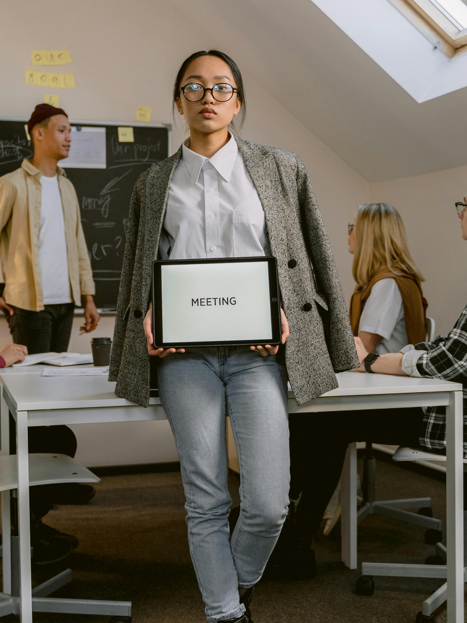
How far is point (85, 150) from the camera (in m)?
4.05
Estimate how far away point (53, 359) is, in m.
2.68
